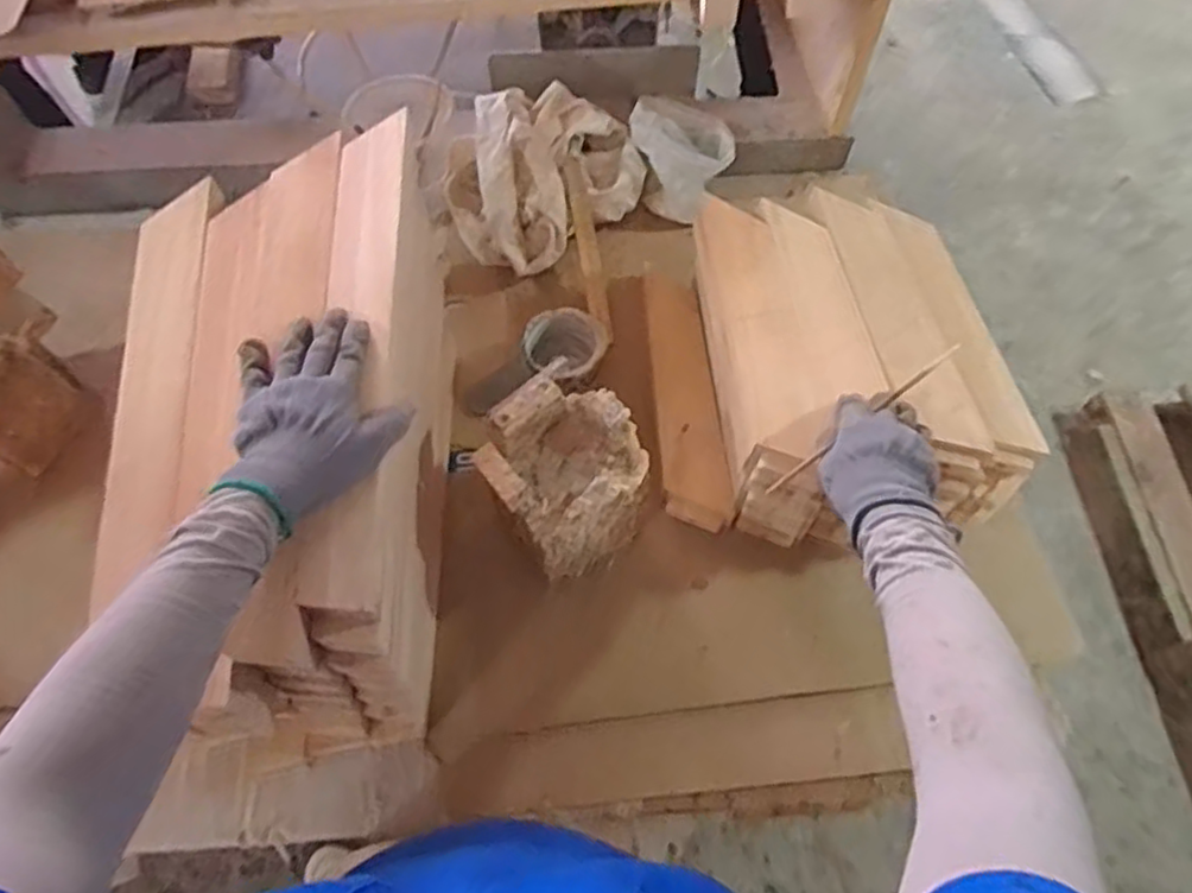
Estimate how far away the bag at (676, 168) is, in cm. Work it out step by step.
Endpoints: (681, 102), (681, 224)
Physical span ≈ 14.2 cm
Span in pixels = 224 - 102 = 122 px
Focal length ≈ 800 px
Depth = focal length * physical span / span in pixels = 800 * 14.2 / 122 = 93.1 cm
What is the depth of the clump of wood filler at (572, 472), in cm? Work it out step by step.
Endpoints: (522, 384), (626, 543)
Physical span ≈ 16.8 cm
Span in pixels = sqrt((626 - 522)^2 + (543 - 384)^2) = 190 px
Depth = focal length * physical span / span in pixels = 800 * 16.8 / 190 = 70.7 cm
